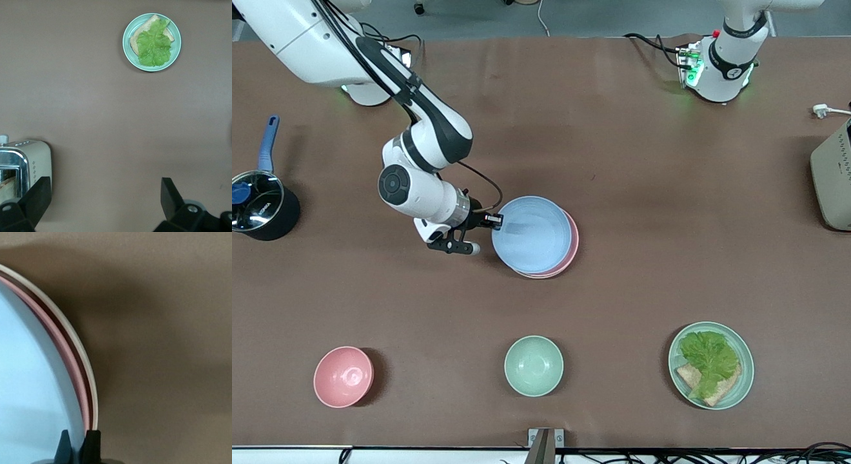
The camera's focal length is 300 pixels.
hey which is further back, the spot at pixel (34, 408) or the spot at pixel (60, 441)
The spot at pixel (34, 408).
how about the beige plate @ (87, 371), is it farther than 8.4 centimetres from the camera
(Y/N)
Y.
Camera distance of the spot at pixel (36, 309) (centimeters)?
16.2 centimetres.
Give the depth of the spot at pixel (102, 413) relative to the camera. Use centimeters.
20.3 centimetres.
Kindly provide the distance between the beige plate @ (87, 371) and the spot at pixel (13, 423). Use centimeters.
7.4 centimetres.
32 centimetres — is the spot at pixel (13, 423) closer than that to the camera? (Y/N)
Y.
